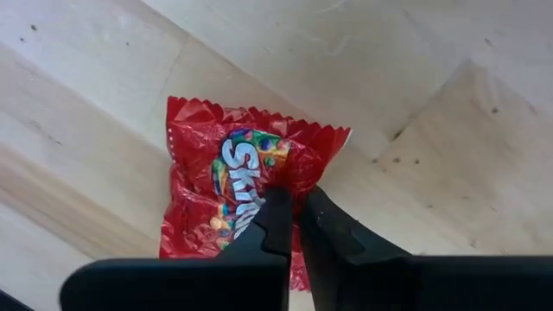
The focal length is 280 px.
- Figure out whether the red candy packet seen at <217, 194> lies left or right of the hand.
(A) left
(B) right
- (A) left
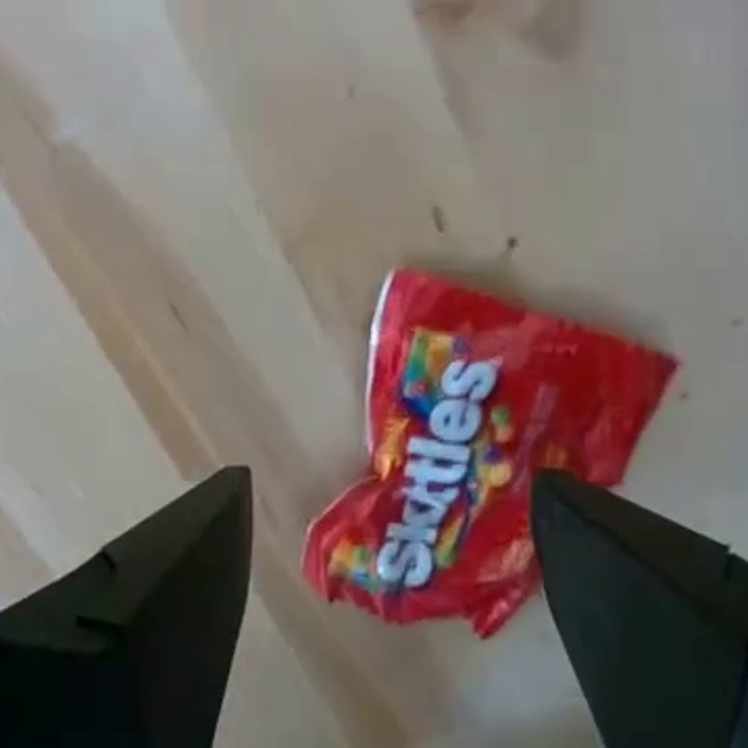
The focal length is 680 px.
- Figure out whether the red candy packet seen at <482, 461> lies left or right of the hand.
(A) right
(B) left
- (A) right
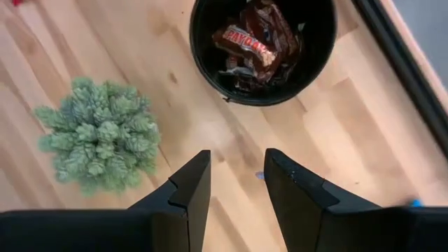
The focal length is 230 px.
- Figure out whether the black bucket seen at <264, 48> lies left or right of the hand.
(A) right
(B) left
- (A) right
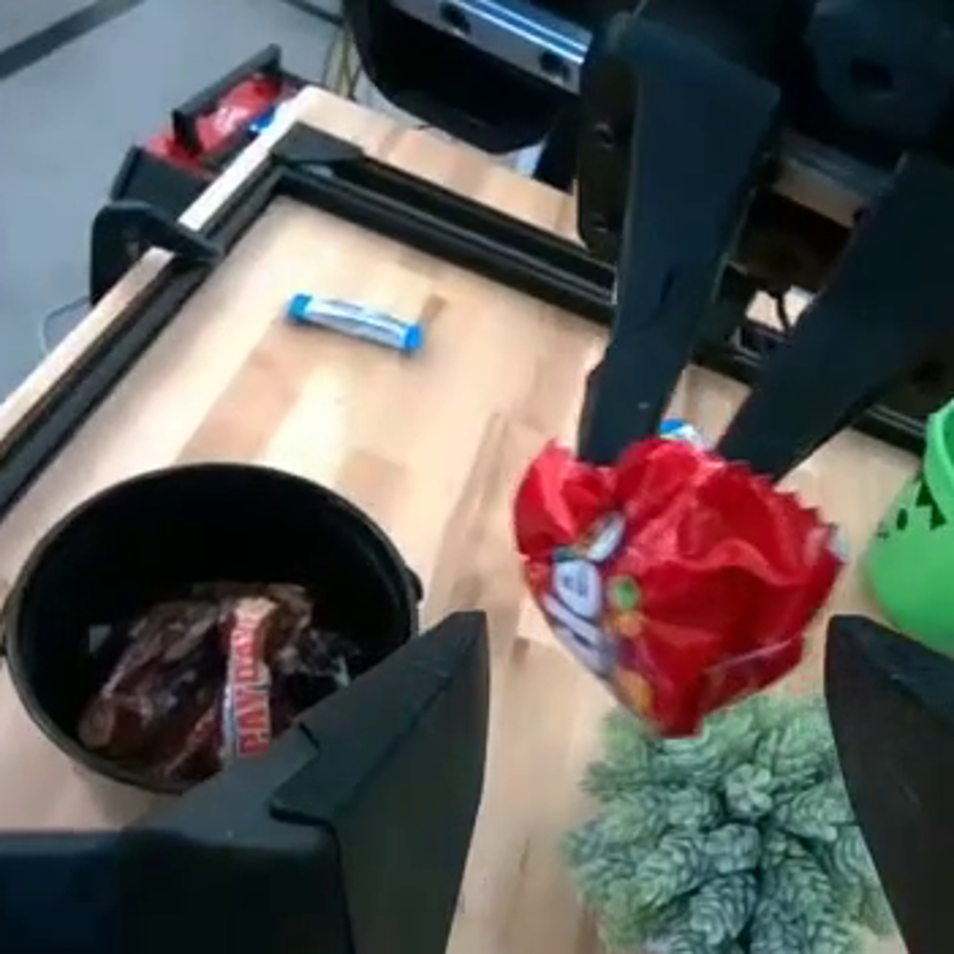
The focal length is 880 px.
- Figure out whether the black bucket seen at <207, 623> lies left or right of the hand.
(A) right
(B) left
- (B) left
